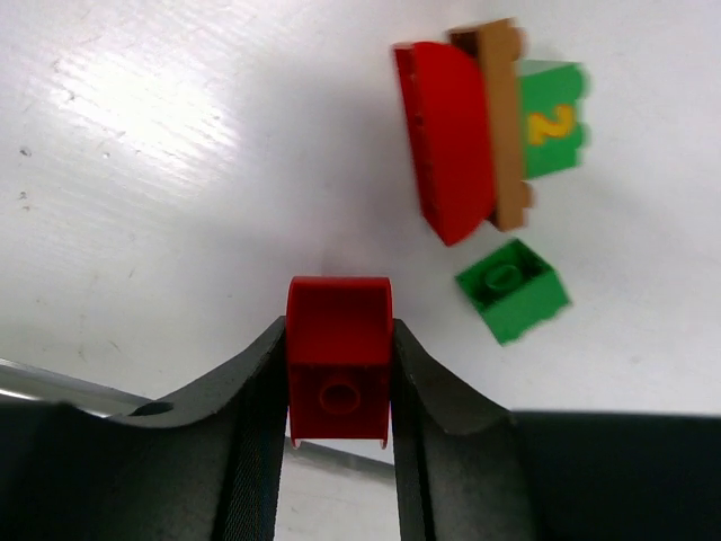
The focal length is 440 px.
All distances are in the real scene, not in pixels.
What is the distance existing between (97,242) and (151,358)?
0.055 m

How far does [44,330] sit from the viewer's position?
0.176 metres

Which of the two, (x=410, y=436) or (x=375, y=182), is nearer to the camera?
(x=410, y=436)

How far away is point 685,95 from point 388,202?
0.121 meters

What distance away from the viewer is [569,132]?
13.6 cm

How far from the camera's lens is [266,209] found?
0.165 m

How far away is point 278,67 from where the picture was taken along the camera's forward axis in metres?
0.145

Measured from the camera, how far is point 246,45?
0.462 ft

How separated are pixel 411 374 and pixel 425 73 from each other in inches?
3.27

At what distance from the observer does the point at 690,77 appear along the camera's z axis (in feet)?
0.539

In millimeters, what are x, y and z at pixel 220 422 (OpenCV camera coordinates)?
(-22, 24, 70)

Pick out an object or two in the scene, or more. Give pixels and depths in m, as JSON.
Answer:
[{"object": "small red brick", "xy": [339, 321], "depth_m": 0.136}, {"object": "small green brick", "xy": [513, 289], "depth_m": 0.168}]

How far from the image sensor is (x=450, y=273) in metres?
0.188

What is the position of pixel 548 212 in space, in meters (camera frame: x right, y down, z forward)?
(0.078, -0.025, 0.182)

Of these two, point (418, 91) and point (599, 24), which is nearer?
point (418, 91)

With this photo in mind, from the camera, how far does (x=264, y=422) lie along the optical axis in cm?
9.9

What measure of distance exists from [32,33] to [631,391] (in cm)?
30.0

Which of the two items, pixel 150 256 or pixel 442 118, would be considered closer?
pixel 442 118
